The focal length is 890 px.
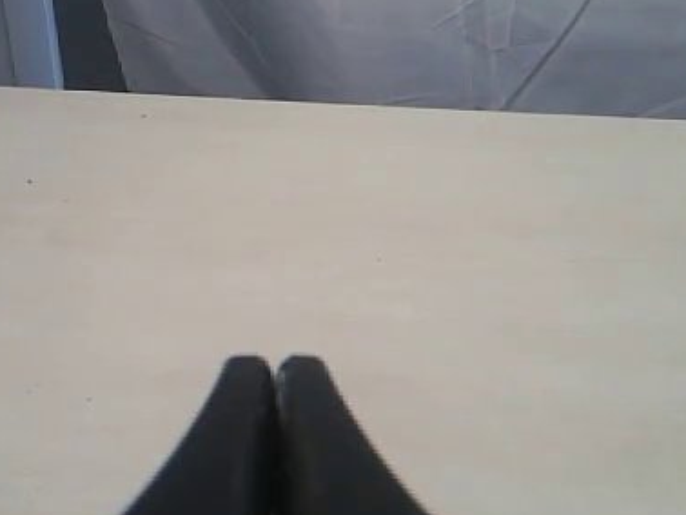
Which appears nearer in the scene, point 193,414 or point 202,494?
point 202,494

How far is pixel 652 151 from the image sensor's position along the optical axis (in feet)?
2.120

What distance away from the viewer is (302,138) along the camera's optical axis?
63.9 centimetres

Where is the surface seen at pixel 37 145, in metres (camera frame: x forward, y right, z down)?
(0.609, -0.215, -0.078)

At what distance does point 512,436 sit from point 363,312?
4.03 inches

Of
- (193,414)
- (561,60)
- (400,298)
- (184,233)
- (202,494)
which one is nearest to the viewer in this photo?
(202,494)

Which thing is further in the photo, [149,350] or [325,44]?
[325,44]

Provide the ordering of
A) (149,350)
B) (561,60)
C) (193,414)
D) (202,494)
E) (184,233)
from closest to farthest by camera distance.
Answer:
(202,494), (193,414), (149,350), (184,233), (561,60)

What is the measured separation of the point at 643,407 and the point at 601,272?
0.108m

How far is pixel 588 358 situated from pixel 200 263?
20.7 centimetres

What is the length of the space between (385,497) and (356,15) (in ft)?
2.557

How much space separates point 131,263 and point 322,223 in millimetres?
117

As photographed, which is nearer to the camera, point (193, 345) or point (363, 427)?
point (363, 427)

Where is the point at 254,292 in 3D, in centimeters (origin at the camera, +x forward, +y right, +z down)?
(47.7, -4.7, 1.9)

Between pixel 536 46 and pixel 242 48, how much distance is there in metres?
0.284

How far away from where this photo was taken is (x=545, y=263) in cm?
51.5

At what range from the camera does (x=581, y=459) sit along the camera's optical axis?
39.1 cm

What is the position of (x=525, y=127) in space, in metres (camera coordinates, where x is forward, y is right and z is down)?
(0.670, 0.135, -0.097)

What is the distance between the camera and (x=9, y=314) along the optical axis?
0.450 m

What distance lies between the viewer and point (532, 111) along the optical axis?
85.2 cm

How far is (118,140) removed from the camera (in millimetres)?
623

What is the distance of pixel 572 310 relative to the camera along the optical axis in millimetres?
478

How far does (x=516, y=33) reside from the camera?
810mm
